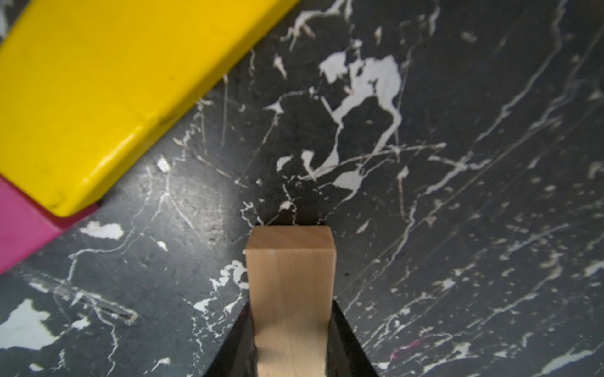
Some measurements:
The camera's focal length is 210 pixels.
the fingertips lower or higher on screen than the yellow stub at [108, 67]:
lower
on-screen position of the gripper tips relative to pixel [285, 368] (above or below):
above
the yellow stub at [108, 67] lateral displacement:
40 mm to the left
